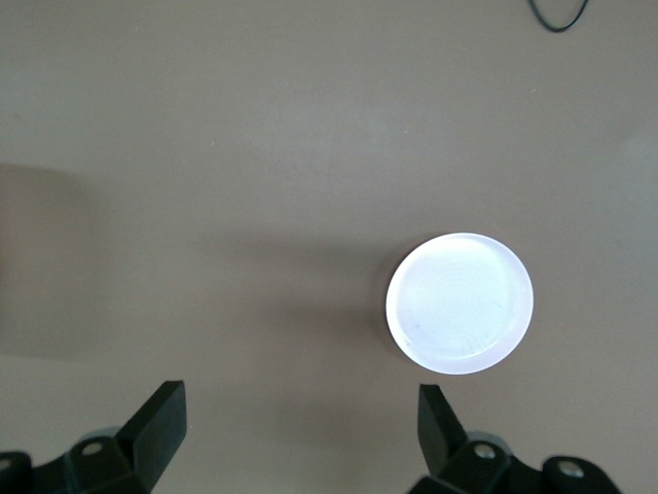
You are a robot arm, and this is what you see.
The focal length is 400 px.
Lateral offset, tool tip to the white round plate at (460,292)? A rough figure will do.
7 inches right, approximately.

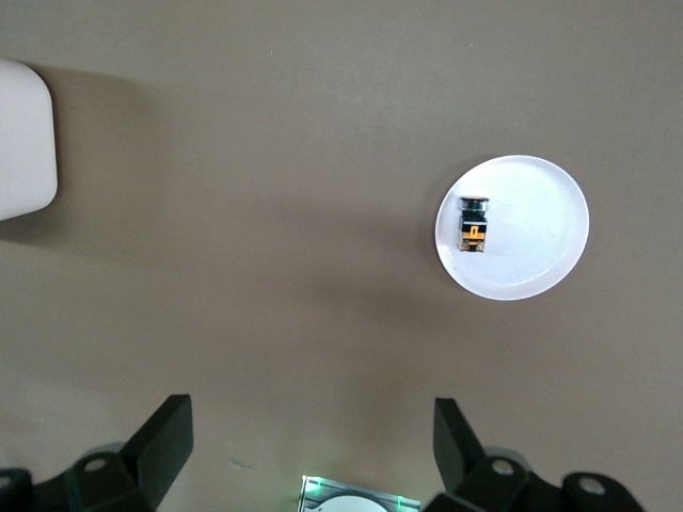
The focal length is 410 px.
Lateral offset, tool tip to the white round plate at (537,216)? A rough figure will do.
10 inches right, approximately.

